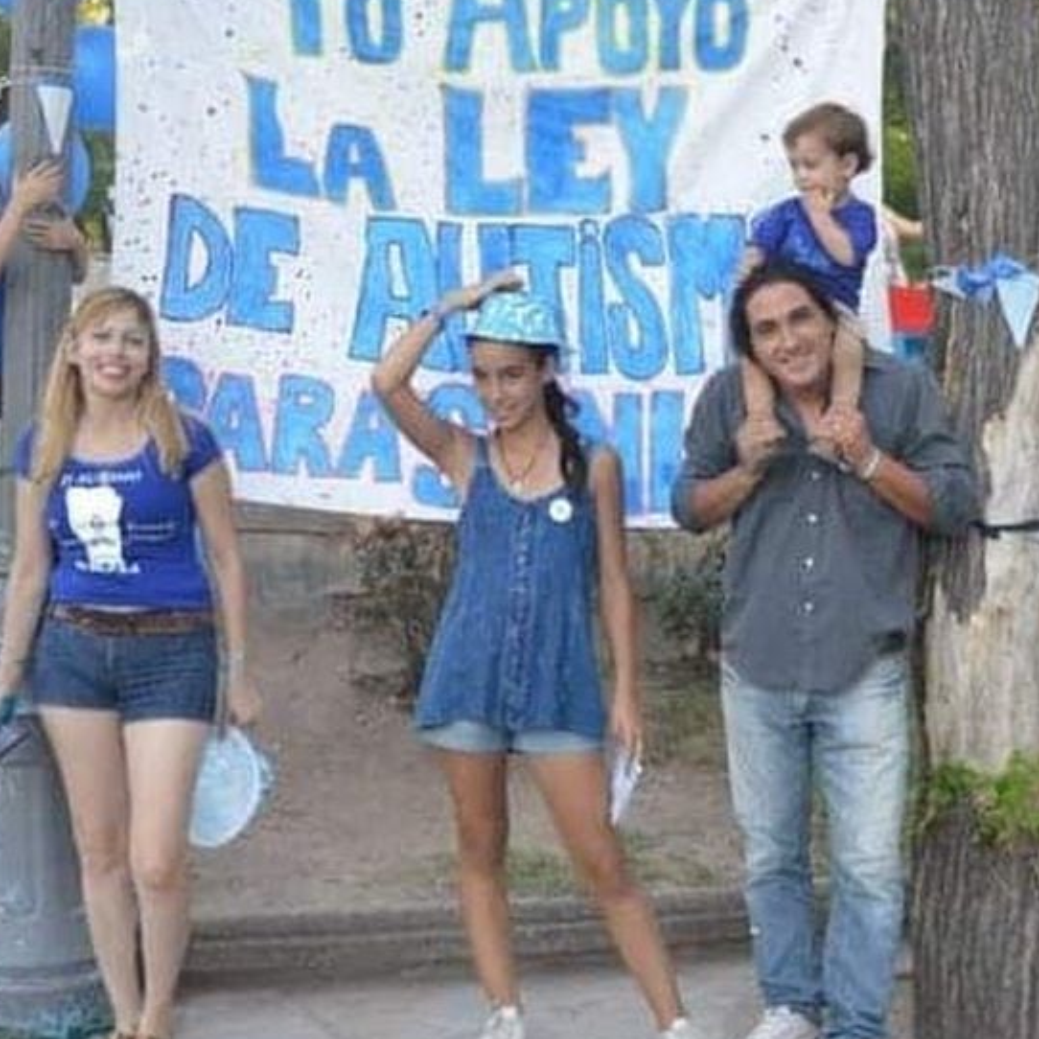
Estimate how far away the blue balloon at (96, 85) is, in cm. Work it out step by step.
Edges: (94, 25), (94, 132)
Physical size ~ 27.8 cm
Apparent size = 132 - 25 = 107 px
Focal length ~ 2120 px
Distance = focal length * physical size / apparent size = 2120 * 27.8 / 107 = 550.8 cm
